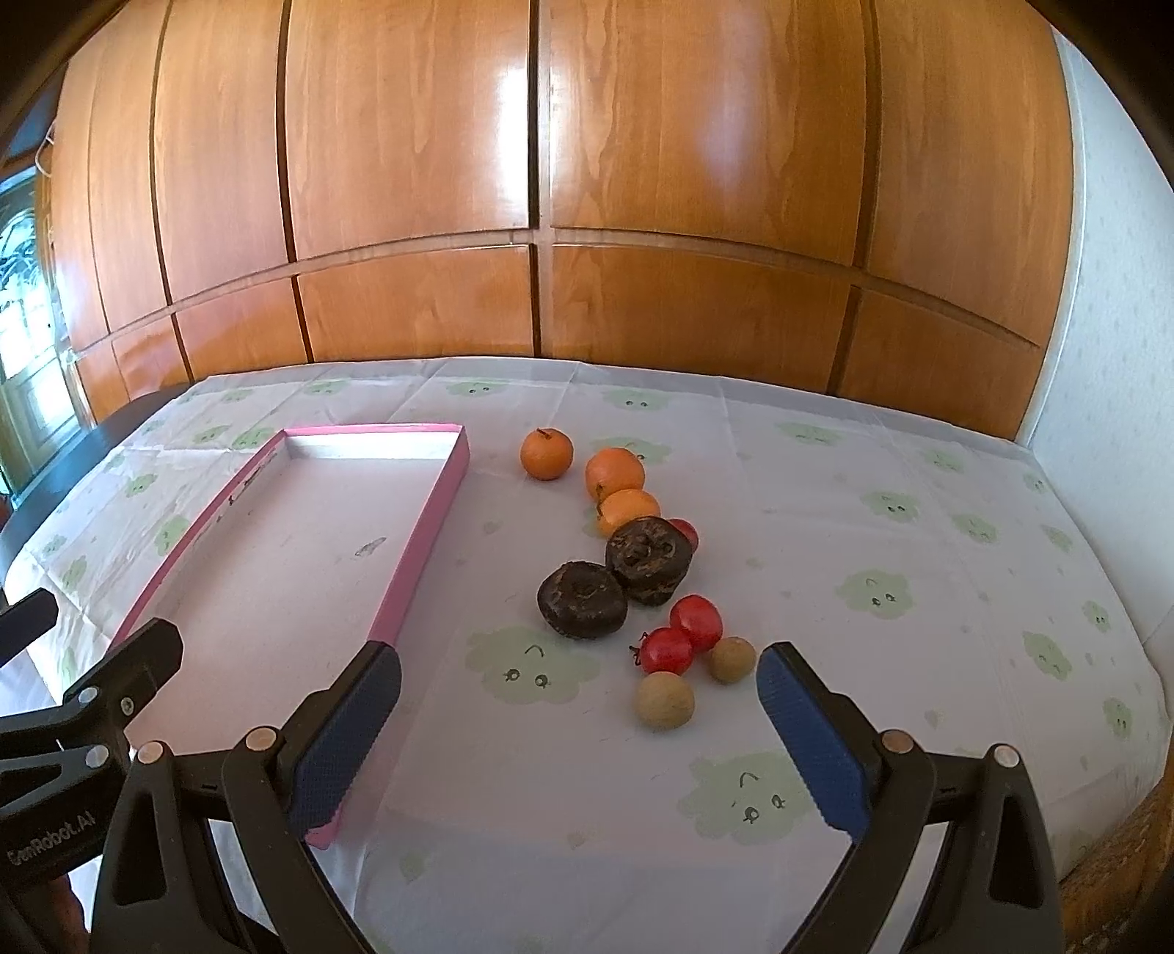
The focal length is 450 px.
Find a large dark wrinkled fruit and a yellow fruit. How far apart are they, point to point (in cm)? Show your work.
Large dark wrinkled fruit: pixel (580, 597), depth ≈ 22.8 cm
Yellow fruit: pixel (621, 508), depth ≈ 28.2 cm
Gap in the image plane ≈ 5.3 cm
Depth gap = 28.2 − 22.8 = 5.4 cm
Total distance = √(gap in the image plane² + depth gap²) = √(5.3² + 5.4²) = 7.6 cm
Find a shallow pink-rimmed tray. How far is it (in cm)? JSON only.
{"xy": [303, 561], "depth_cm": 26.3}
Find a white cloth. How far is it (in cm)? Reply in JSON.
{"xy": [915, 555], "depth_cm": 28.7}
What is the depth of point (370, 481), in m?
0.333
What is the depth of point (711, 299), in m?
0.481
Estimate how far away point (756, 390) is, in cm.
49.1
